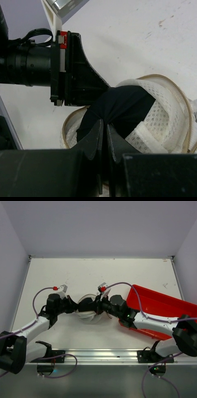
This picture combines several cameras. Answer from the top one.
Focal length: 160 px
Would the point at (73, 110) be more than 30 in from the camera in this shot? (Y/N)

N

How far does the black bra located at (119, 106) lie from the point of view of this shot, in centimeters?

Approximately 15.6 cm.

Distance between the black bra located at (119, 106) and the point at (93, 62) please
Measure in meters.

About 0.293 m, straight-line.

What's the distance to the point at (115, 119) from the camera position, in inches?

The depth is 5.8 in.

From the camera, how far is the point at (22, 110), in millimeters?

Maybe 455 mm.

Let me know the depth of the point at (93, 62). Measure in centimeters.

Roughly 42.8 cm from the viewpoint.

